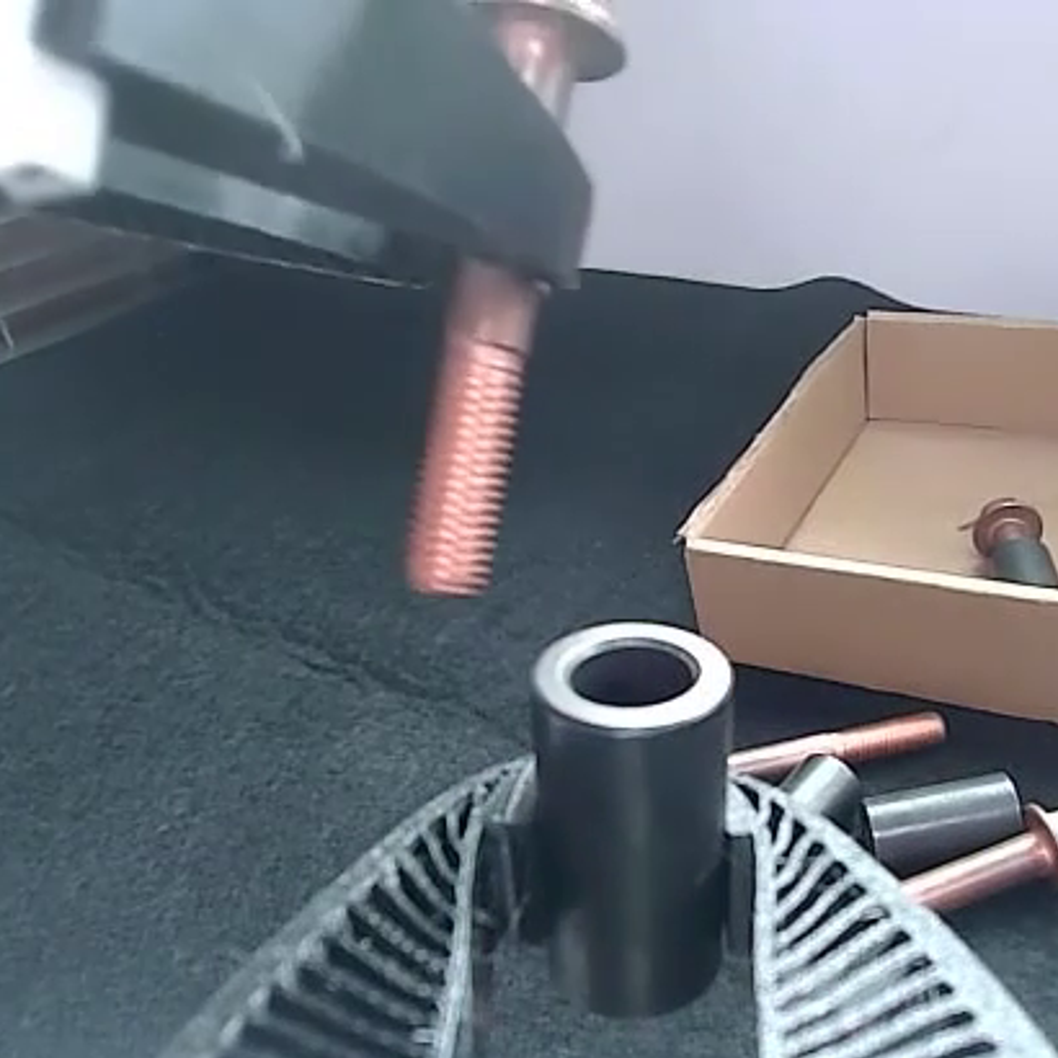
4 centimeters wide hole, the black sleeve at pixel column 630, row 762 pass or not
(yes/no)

Yes

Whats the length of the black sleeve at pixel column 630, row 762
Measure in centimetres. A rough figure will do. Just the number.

4

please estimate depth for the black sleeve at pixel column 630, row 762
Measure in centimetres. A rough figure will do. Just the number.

11

